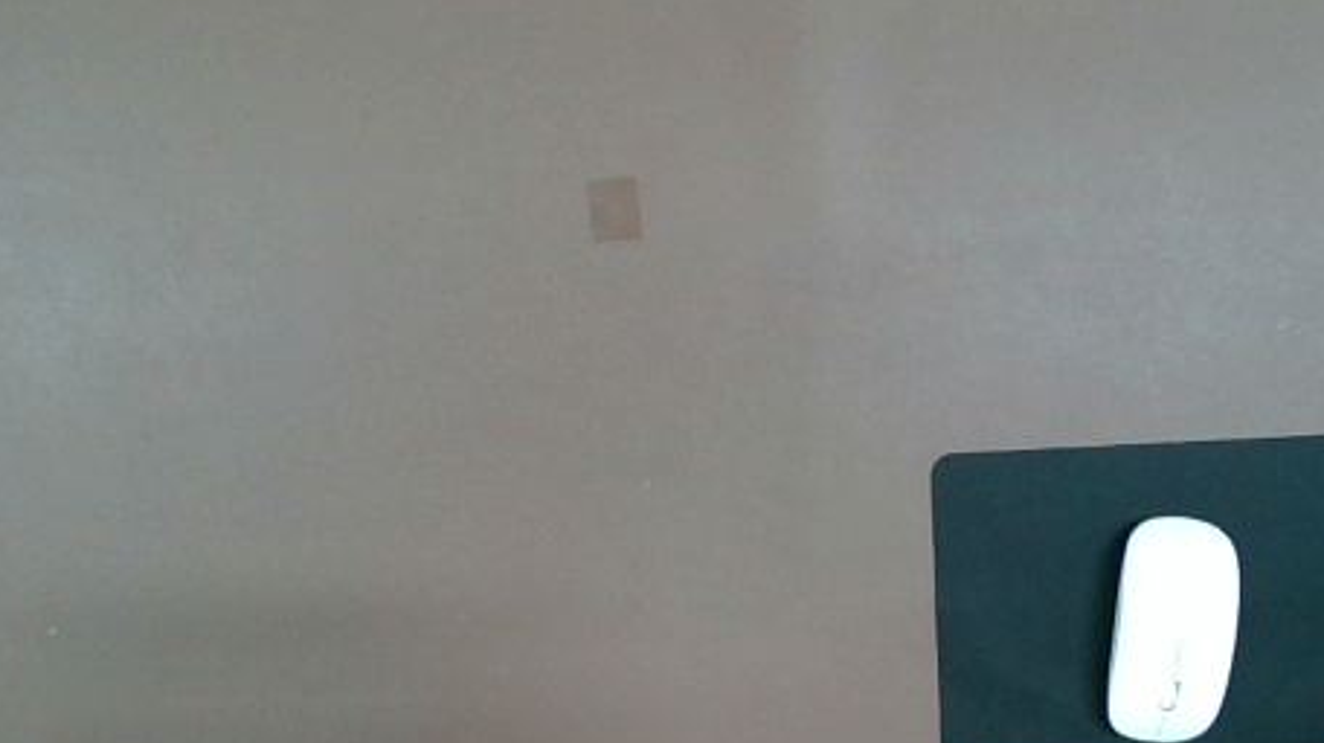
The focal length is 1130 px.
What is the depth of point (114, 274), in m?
0.54
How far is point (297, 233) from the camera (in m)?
0.54
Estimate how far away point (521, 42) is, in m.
0.53
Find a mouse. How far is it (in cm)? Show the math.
Position in the image: (1174, 631)
Endpoints: (1163, 741), (1187, 519)
Span in the image = √((1187 - 1163)² + (741 - 519)²) = 223 px
Real span ≈ 11.1 cm
Distance from the camera = focal length · real span / span in the image = 1130 · 11.1 / 223 = 56.2 cm
